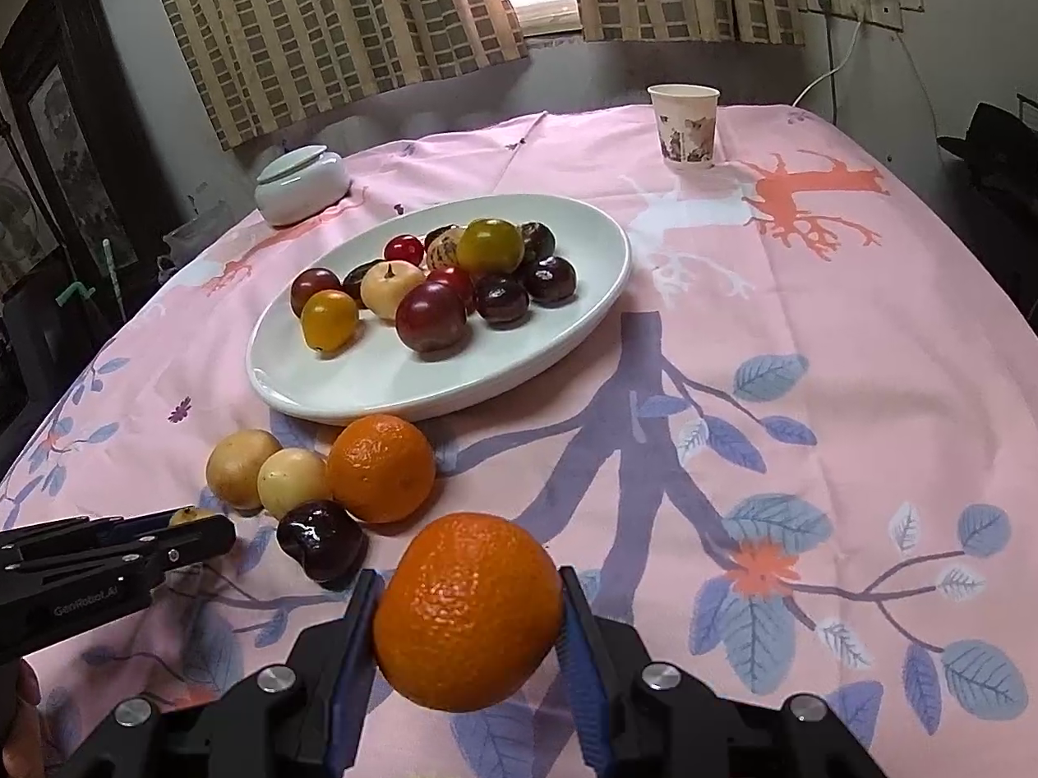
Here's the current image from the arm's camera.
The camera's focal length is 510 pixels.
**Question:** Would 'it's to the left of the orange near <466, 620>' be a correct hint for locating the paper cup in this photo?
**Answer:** No.

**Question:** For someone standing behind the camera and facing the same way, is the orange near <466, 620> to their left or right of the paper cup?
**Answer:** Left.

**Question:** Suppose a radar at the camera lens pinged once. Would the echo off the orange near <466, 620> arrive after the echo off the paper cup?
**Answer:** No.

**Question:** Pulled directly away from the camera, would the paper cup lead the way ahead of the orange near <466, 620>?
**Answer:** Yes.

